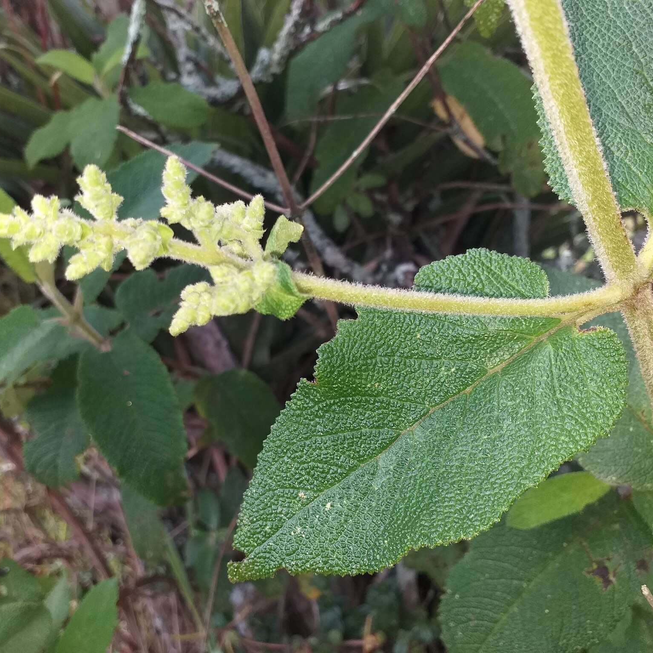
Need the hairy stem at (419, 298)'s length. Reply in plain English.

I make the hairy stem at (419, 298) about 3.8 in.

